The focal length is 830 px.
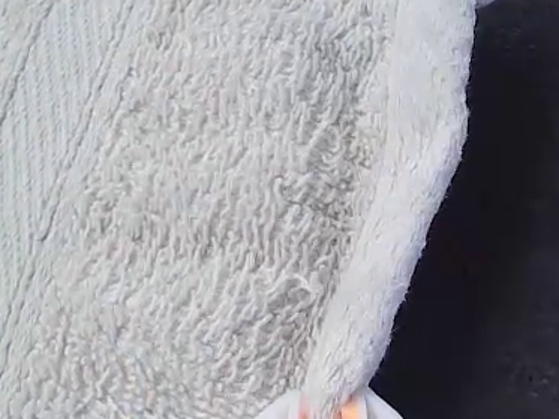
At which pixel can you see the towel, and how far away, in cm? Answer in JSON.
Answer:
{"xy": [188, 174], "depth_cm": 12.9}

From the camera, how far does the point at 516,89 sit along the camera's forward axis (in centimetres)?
12.8

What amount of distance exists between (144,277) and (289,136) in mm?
31

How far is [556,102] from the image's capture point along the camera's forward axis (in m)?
0.127

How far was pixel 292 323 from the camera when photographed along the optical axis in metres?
0.122

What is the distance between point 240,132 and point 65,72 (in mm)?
36

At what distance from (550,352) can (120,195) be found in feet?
0.232

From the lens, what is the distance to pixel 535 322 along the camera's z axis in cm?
11.6

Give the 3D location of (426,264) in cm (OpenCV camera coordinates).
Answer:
(2.2, 0.8, 12.2)

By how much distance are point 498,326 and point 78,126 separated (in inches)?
2.97

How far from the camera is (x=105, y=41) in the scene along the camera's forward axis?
0.141m

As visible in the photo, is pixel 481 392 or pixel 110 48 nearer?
pixel 481 392

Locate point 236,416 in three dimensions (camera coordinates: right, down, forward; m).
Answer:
(-0.007, 0.030, 0.119)

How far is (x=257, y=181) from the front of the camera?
0.127 metres

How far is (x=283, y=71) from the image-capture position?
0.133 meters

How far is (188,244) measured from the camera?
12.6 cm

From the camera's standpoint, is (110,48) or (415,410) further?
(110,48)
